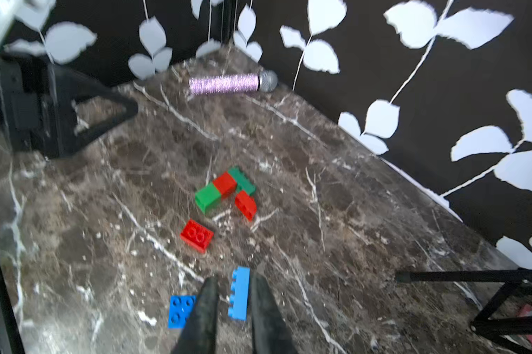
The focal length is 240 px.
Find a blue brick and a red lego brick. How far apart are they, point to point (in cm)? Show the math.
Blue brick: at (240, 275), depth ≈ 36.2 cm
Red lego brick: at (196, 234), depth ≈ 40.2 cm
Difference across the image ≈ 8.6 cm
Depth difference = 40.2 − 36.2 = 4.0 cm
Total distance = √(difference across the image² + depth difference²) = √(8.6² + 4.0²) = 9.5 cm
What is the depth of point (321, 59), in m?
0.610
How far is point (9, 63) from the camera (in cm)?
17.3
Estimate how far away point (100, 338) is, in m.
0.327
